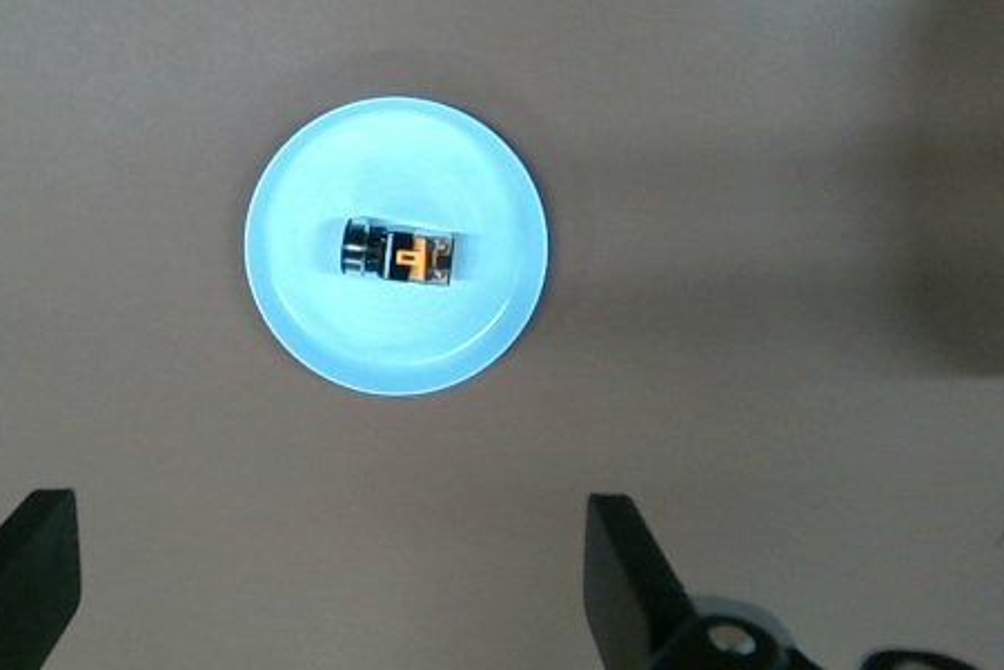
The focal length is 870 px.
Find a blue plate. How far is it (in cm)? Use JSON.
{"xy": [335, 319], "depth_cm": 55.4}
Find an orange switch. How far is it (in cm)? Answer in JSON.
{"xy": [401, 254], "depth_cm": 51.1}
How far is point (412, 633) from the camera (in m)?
0.58
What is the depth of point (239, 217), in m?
0.55
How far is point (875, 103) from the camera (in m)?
0.52
